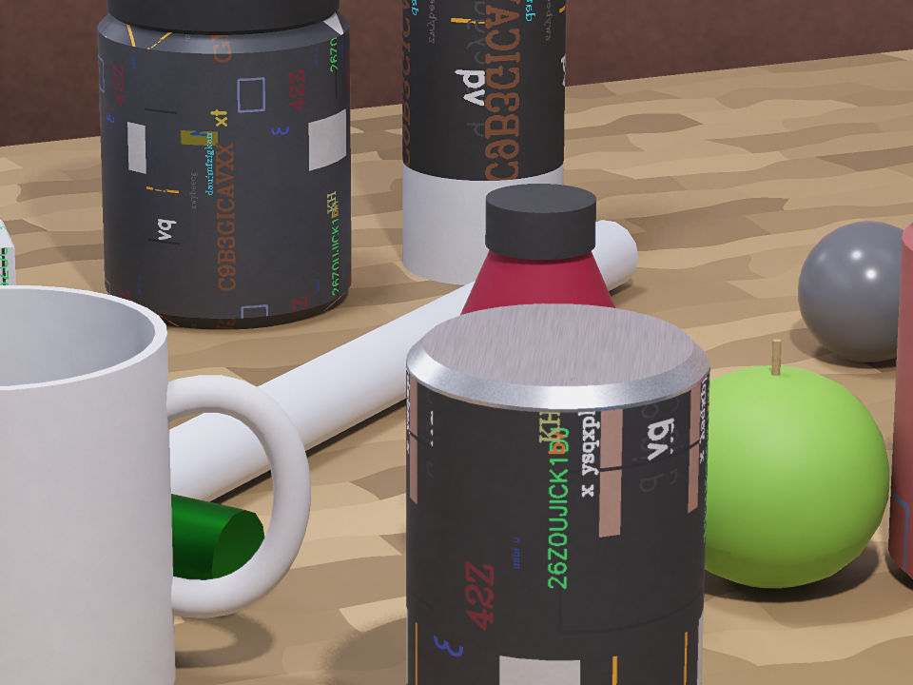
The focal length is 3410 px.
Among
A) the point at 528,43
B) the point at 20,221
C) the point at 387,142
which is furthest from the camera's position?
the point at 387,142

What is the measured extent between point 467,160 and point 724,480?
12.71 inches

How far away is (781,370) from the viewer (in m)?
0.965

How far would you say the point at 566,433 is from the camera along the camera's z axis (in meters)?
0.797

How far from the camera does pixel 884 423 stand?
110.8 centimetres

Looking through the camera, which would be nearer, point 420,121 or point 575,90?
point 420,121

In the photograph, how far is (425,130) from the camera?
49.00 inches

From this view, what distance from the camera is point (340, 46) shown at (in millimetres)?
1195

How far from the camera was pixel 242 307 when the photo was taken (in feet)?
3.917

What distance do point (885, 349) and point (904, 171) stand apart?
0.272 meters

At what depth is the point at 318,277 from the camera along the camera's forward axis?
1206mm

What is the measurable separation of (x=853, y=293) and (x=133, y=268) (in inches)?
10.01

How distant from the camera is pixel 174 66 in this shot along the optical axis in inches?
46.02

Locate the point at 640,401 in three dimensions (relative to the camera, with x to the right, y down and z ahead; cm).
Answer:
(4.3, 1.4, 80.0)

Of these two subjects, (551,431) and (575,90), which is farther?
(575,90)

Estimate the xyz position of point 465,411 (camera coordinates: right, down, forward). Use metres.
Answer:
(0.002, 0.016, 0.803)

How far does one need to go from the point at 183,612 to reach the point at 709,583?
0.163 meters

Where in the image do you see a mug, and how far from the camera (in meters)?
[112,491], 0.859 meters
